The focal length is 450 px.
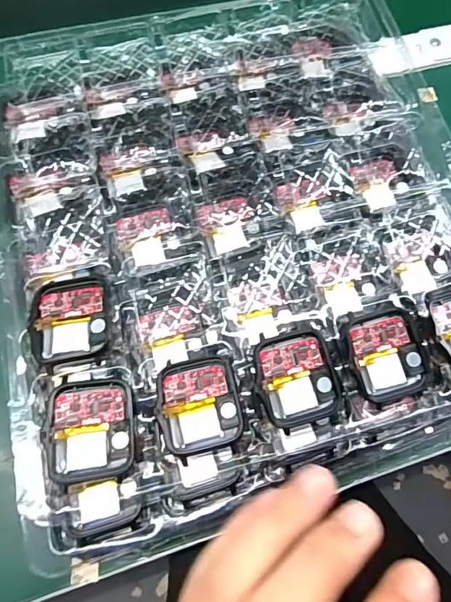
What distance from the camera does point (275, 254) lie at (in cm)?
24.6

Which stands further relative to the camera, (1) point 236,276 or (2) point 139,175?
(2) point 139,175

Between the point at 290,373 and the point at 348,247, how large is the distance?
0.260 ft

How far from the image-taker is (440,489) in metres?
0.948

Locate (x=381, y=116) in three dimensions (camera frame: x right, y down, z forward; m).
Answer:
(0.099, -0.117, 0.272)

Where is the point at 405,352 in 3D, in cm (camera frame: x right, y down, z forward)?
(9.2, 2.6, 22.7)

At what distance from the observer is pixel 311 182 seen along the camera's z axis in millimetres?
259

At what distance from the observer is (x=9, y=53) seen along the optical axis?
0.290 metres

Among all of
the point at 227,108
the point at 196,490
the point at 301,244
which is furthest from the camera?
the point at 227,108

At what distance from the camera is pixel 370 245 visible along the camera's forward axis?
24.9 centimetres

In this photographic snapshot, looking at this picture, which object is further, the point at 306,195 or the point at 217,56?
the point at 217,56

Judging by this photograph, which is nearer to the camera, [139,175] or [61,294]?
[61,294]

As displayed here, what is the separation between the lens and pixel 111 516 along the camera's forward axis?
22.3cm

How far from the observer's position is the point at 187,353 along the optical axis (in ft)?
0.798

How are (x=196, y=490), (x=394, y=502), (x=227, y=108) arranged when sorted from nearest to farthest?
1. (x=196, y=490)
2. (x=227, y=108)
3. (x=394, y=502)

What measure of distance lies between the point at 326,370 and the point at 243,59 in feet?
0.685

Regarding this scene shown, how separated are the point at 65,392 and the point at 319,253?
146 millimetres

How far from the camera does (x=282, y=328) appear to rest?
245mm

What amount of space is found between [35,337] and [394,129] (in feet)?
0.779

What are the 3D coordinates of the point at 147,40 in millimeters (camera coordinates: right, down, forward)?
(-53, -177, 299)

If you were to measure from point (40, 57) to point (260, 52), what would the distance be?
5.73 inches

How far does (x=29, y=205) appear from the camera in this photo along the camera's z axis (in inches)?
10.44

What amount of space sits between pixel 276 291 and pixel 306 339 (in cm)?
3.2
